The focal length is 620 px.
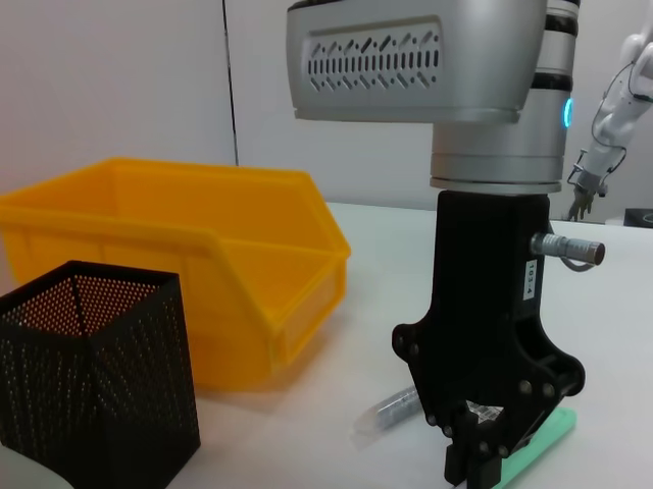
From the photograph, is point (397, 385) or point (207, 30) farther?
point (207, 30)

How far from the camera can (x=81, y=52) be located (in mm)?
571

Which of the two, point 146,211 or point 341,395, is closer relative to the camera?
point 341,395

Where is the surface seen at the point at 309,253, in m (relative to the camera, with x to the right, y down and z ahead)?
(-0.008, 0.005, 0.487)

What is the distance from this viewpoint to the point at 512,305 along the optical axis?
250mm

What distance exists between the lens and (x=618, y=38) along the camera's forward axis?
85.85 inches

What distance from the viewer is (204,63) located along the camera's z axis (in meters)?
0.756

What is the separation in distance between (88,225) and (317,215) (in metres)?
0.168

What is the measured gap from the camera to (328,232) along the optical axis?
481mm

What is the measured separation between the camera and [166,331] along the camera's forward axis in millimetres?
321

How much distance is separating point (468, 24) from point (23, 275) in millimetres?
359

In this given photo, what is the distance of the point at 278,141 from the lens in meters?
0.818

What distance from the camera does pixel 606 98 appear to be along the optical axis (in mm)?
1796

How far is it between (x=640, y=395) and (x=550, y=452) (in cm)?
9.1

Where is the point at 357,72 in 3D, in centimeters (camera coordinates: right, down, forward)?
(1.3, -6.1, 21.7)

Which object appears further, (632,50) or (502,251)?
(632,50)

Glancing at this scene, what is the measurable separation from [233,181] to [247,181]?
0.013 metres

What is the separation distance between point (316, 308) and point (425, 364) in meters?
0.164

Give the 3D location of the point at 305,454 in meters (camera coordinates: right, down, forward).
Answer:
(-0.008, 0.121, 0.360)

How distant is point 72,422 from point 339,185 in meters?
0.565

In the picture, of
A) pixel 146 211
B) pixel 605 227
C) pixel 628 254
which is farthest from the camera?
pixel 605 227

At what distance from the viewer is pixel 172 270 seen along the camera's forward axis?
384mm

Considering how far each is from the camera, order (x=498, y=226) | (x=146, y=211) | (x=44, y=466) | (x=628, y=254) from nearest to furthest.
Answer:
1. (x=498, y=226)
2. (x=44, y=466)
3. (x=146, y=211)
4. (x=628, y=254)
